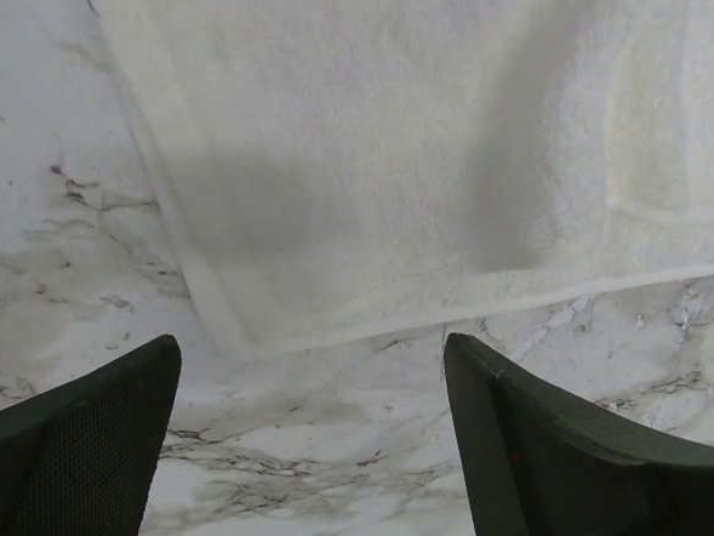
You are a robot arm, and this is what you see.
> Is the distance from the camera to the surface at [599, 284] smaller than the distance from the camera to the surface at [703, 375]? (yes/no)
Yes.
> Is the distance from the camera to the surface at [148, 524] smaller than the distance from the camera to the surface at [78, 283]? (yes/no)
No.
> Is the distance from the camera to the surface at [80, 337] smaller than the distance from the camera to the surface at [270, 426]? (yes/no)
Yes.
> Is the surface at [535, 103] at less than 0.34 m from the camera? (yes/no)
Yes.
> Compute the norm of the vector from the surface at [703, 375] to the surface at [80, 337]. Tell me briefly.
My estimate is 0.295 m.
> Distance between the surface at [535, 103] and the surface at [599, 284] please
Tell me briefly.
Estimated: 0.089 m.
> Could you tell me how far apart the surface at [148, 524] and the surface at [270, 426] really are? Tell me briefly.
Around 0.083 m, point to point.
